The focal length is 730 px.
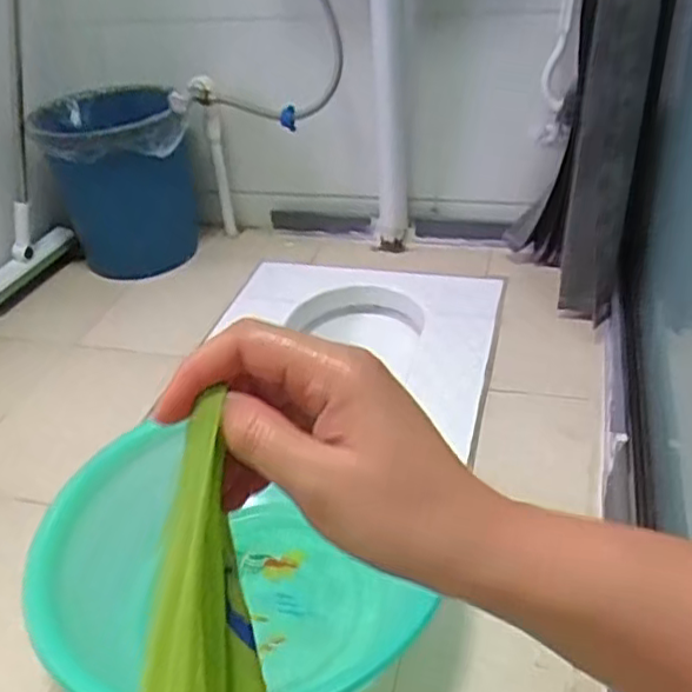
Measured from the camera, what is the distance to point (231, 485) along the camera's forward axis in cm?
28.8

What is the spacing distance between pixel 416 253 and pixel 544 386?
439 mm

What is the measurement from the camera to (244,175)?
1307mm

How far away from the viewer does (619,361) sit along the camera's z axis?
0.992 metres

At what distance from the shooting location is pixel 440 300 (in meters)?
1.167

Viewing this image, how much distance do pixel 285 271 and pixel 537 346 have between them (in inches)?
17.41

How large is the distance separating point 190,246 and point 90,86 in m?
0.321

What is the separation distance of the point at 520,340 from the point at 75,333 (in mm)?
765

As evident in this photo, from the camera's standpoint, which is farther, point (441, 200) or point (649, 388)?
point (441, 200)

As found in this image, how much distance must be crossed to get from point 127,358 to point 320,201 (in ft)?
1.496

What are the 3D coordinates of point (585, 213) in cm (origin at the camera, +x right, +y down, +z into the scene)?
(31.8, -17.6, 97.0)

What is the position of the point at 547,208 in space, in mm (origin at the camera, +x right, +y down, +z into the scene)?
(330, -224, 1194)

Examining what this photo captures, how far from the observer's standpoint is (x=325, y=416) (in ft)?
0.855

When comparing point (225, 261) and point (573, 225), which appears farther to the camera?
point (225, 261)

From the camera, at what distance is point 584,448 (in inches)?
34.28

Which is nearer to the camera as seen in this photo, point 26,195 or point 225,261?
point 26,195

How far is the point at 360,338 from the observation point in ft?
4.178

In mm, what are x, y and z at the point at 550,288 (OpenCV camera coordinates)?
(330, -92, 1178)

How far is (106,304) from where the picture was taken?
4.326ft

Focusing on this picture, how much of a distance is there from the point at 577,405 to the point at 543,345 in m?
0.120

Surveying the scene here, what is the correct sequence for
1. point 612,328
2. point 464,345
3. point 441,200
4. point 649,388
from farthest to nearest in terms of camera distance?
point 441,200, point 464,345, point 612,328, point 649,388

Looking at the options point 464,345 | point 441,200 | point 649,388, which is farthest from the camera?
point 441,200

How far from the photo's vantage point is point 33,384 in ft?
3.359
